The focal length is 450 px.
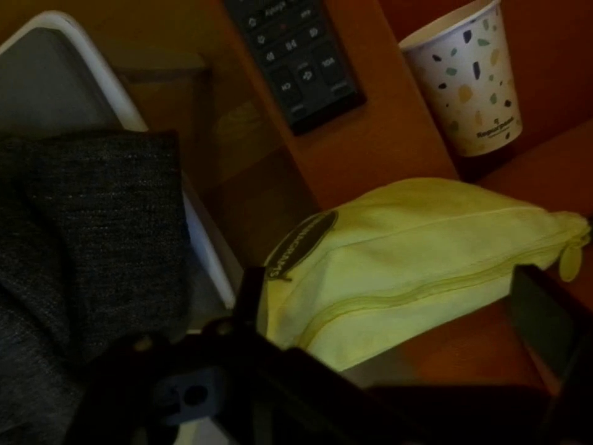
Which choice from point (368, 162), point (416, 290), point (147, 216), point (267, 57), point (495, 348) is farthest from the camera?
point (147, 216)

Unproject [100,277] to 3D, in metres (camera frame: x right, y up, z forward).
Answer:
(-0.189, -0.053, 0.441)

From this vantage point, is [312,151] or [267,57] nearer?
[267,57]

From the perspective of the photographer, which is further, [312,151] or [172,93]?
[172,93]

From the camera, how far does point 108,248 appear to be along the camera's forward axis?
1.457 ft

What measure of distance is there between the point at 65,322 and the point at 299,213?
629 mm

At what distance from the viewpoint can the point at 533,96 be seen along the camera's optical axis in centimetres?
42.2

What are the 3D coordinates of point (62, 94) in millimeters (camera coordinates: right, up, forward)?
(-247, 135, 485)

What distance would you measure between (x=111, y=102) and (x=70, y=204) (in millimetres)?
128

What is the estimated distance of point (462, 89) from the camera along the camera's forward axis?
1.197ft

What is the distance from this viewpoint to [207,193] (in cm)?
101.8

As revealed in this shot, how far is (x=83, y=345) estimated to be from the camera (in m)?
0.441

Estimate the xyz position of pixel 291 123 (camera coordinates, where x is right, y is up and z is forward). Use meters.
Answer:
(-0.002, 0.054, 0.248)

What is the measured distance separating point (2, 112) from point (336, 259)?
0.472 m

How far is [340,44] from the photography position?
0.239 meters

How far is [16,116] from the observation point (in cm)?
49.5

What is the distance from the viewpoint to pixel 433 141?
0.265 meters

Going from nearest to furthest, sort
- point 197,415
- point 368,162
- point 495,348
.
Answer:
point 197,415, point 368,162, point 495,348

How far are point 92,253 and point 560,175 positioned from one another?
1.385 feet

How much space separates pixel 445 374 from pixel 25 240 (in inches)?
14.02

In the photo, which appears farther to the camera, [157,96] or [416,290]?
[157,96]

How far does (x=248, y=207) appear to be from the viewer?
1010 millimetres

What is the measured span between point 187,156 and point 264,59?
2.636ft
